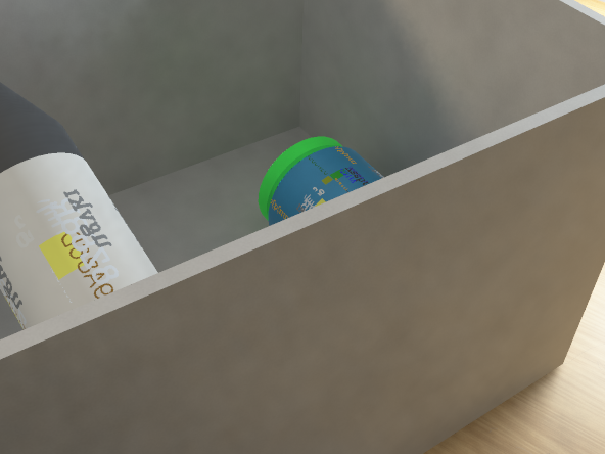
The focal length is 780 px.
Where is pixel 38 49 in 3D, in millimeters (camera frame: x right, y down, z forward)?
(-165, -111, 487)

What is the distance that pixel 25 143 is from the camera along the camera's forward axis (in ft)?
1.119

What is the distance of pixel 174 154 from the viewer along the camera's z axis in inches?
23.71

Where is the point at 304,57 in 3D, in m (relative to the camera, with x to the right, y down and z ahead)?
(0.001, -0.134, 0.612)

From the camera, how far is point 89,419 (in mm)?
253

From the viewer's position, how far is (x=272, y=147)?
0.639 meters

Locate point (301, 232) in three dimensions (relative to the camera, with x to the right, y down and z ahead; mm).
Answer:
(0, 2, 257)

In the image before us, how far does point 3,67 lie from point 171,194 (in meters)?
0.158

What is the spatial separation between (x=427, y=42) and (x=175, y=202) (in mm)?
226

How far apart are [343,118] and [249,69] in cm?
8.1

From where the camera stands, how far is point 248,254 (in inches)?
9.75

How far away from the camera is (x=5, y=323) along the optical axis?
1.638ft

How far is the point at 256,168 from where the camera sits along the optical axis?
61.9cm

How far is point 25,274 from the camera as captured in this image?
322 millimetres

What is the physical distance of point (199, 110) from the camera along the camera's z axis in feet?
1.935
